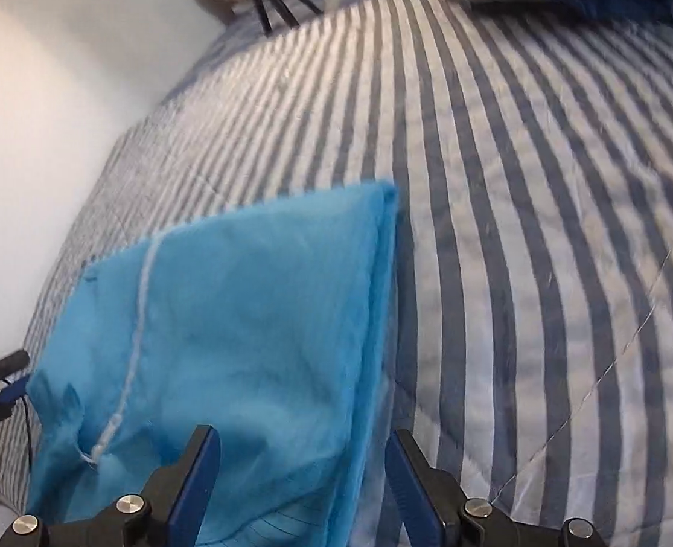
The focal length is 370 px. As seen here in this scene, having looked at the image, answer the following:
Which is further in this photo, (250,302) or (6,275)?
(6,275)

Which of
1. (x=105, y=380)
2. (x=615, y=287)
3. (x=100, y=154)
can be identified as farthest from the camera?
(x=100, y=154)

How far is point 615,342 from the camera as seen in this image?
111mm

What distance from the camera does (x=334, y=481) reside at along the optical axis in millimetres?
119

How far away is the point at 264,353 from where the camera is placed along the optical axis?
0.16 m

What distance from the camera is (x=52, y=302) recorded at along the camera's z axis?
15.93 inches

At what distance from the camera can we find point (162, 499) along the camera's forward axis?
6.6 cm

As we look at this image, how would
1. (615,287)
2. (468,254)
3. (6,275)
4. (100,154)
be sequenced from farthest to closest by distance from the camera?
1. (100,154)
2. (6,275)
3. (468,254)
4. (615,287)

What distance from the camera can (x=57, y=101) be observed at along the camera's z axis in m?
0.50

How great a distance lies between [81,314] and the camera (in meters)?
0.25

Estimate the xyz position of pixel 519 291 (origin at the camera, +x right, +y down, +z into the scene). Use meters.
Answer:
(0.075, 0.005, 0.140)

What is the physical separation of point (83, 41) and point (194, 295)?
76.6 centimetres

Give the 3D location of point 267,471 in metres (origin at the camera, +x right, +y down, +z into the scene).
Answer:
(-0.025, 0.073, 0.123)

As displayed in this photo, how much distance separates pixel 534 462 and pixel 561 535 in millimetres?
53

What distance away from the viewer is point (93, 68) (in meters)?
0.57

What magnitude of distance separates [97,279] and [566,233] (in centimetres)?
32.7

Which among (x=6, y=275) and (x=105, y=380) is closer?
(x=105, y=380)

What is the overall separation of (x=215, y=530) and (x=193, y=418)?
5.4 cm

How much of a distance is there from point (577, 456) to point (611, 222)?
0.10 m

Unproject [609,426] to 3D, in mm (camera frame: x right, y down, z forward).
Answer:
(98, 48, 97)

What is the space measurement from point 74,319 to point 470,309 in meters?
0.29

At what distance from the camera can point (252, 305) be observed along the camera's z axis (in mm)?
173
